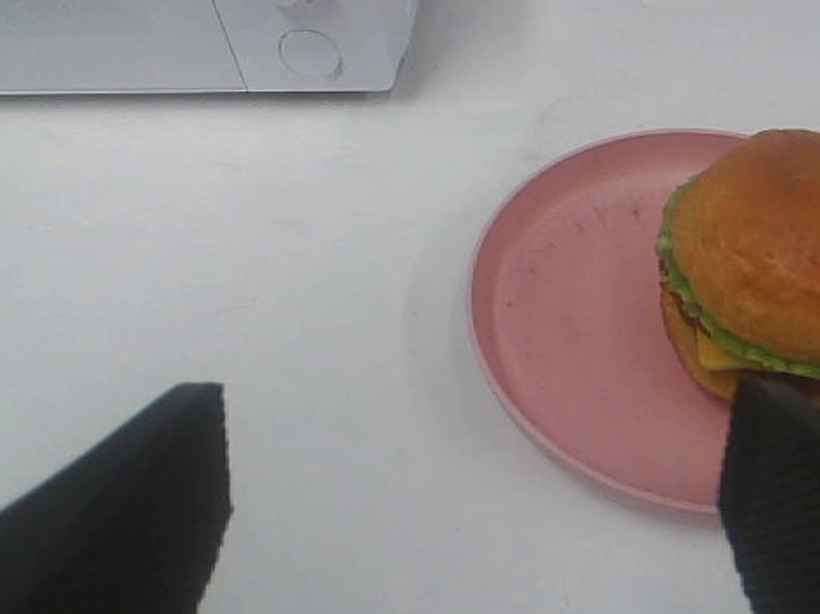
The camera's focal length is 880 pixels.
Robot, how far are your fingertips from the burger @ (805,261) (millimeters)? 233 millimeters.
